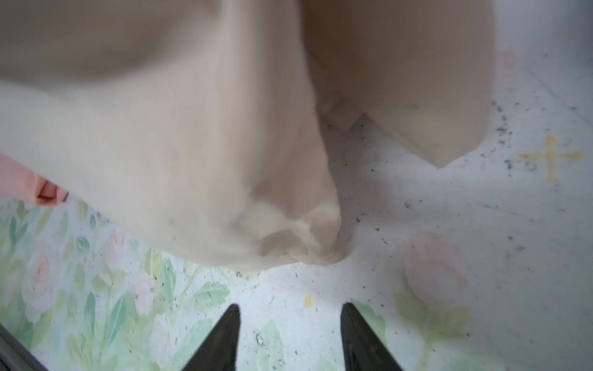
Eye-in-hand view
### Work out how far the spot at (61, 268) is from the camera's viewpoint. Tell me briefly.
Roughly 0.299 meters.

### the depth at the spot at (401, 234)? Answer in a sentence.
Its depth is about 0.144 meters.

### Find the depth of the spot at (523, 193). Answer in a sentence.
It's about 0.124 meters away.

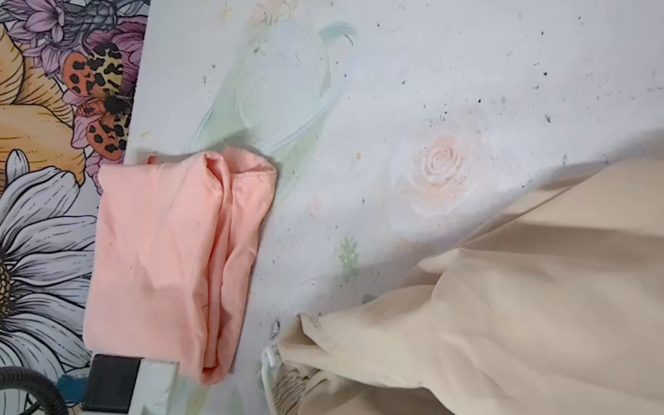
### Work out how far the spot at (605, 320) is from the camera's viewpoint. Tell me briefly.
Roughly 0.195 meters.

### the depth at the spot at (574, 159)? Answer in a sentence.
Its depth is about 0.291 meters.

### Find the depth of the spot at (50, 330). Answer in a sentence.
It's about 0.741 meters away.

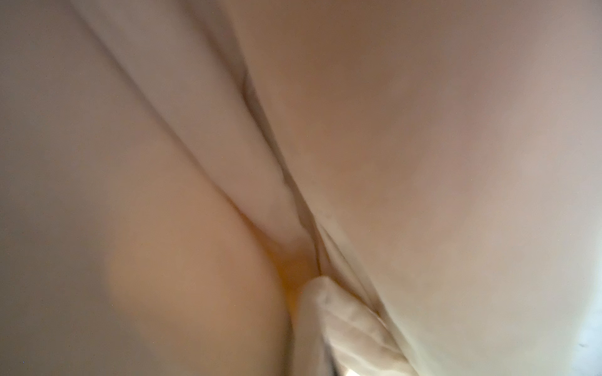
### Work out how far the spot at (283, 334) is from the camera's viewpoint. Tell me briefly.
Roughly 0.117 meters.

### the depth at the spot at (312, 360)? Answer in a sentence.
Its depth is about 0.071 meters.

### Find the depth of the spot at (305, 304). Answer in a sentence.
It's about 0.102 meters away.

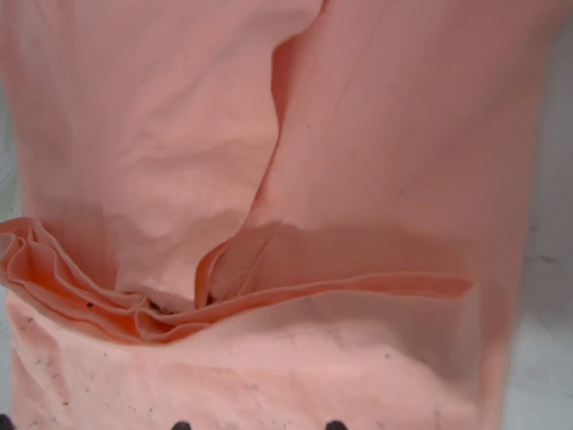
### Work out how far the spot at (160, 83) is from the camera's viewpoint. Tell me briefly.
Roughly 0.166 meters.

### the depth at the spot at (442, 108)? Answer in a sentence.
Its depth is about 0.120 meters.

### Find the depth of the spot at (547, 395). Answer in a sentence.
It's about 0.116 meters away.

